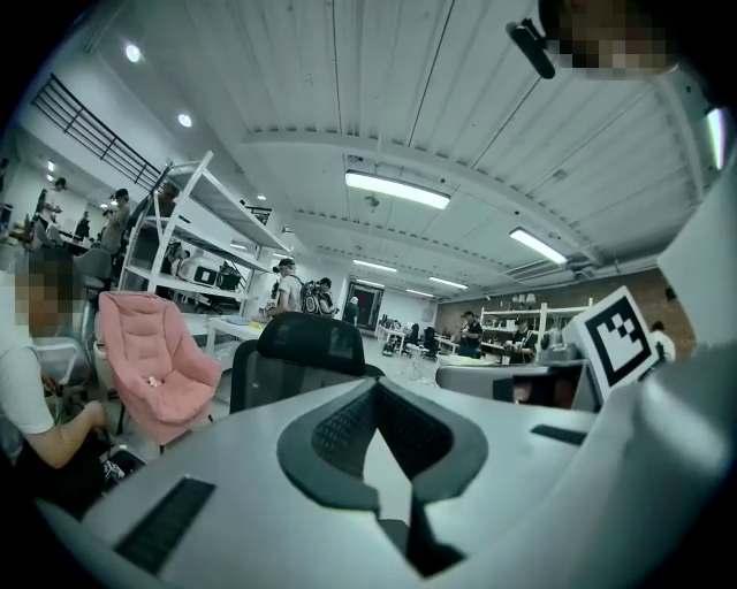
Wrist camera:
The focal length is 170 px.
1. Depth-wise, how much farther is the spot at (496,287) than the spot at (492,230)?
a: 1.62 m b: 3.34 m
a
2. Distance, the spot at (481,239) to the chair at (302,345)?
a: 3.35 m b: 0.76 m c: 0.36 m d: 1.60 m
a
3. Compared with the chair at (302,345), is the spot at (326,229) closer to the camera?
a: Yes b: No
b
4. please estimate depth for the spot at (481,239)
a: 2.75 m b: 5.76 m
a
